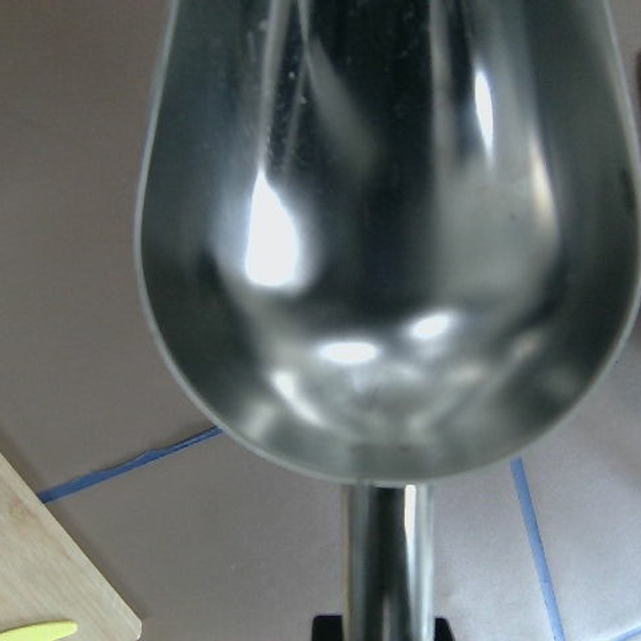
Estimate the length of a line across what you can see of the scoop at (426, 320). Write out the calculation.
Actual size ≈ 11.1 cm
Edges: (150, 320), (632, 320)
Apparent size = 632 − 150 = 482 px
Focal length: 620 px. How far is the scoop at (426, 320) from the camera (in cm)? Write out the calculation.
Distance from the camera = focal length × actual size ÷ apparent size = 620 × 11.1 ÷ 482 = 14.3 cm
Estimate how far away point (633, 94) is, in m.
0.415
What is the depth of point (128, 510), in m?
0.448
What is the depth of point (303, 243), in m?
0.149
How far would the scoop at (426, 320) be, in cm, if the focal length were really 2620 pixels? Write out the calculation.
Distance from the camera = focal length × actual size ÷ apparent size = 2620 × 11.1 ÷ 482 = 60.3 cm
